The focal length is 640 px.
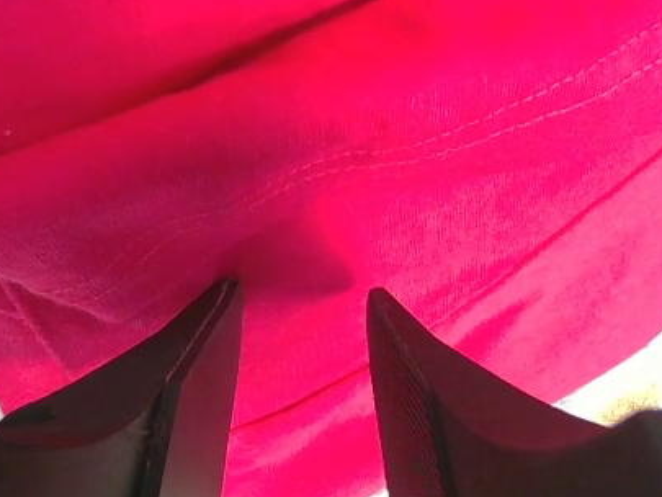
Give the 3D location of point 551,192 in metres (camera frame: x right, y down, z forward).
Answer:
(0.052, -0.013, 0.154)

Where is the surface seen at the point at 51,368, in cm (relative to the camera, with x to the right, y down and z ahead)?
(-6.4, 2.7, 14.4)

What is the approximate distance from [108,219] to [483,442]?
0.066 meters

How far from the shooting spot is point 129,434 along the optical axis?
0.066m

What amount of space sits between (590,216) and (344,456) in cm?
9.9

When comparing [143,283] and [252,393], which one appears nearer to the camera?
[143,283]

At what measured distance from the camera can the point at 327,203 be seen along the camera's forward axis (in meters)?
0.126

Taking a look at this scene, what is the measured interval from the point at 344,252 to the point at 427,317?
0.040 m

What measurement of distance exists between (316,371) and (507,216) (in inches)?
2.42

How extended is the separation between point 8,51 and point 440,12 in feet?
0.225

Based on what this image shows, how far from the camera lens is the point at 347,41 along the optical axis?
10.4cm

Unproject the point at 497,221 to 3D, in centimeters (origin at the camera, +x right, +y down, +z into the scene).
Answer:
(3.9, -0.6, 15.3)

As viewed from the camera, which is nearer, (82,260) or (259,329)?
(82,260)

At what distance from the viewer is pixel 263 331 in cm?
15.0

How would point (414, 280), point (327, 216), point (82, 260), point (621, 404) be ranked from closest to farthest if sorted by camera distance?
point (82, 260) < point (327, 216) < point (414, 280) < point (621, 404)

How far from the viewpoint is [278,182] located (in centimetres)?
10.5

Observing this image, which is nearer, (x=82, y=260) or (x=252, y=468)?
(x=82, y=260)

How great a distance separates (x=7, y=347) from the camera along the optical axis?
137 millimetres

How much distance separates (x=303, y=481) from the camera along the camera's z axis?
0.196 metres

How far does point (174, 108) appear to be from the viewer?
0.328 ft

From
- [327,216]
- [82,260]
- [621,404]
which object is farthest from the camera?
[621,404]

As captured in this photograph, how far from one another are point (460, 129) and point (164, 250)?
54 millimetres

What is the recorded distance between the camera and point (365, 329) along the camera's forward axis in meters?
0.161
